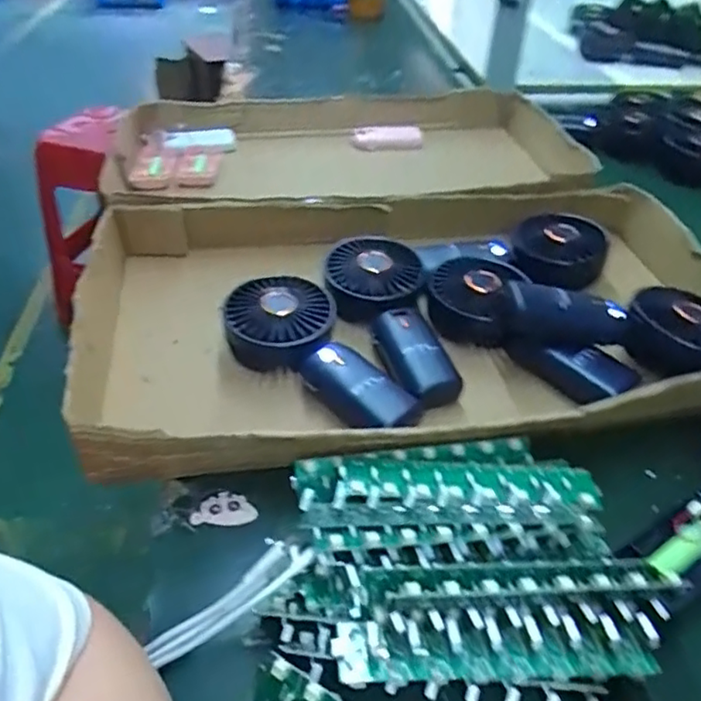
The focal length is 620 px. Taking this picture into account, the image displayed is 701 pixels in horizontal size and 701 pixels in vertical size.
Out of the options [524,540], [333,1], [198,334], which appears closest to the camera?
[524,540]

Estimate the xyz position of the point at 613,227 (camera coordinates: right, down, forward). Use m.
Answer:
(0.268, -0.125, 0.631)

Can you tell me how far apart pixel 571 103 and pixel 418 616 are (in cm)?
81.2

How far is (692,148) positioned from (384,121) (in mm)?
390

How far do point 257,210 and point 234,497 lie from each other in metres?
0.28

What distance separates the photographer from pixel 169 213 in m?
0.56

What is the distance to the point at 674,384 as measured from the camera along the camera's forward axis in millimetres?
419

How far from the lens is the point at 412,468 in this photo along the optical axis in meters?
0.40

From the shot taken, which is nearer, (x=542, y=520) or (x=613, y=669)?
(x=613, y=669)

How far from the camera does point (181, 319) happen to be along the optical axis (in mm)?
528

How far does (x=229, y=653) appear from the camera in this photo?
0.34 m

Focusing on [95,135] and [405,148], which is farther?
[95,135]

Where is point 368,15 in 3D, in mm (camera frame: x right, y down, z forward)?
(43, -797, 1478)

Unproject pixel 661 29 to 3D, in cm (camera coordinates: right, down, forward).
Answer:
(54.0, -55.6, 107.4)

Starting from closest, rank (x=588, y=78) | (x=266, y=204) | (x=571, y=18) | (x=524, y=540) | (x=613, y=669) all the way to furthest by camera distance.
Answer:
(x=613, y=669) → (x=524, y=540) → (x=266, y=204) → (x=588, y=78) → (x=571, y=18)

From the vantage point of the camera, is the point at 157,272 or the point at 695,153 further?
the point at 695,153

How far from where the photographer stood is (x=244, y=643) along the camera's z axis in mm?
337

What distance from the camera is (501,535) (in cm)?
34.2

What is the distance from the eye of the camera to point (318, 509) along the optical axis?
0.36 m

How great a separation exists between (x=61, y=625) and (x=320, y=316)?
11.45 inches

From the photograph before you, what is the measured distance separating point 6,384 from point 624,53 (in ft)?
4.86

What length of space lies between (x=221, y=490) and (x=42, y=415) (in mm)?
1178

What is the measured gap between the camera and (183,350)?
50.9cm
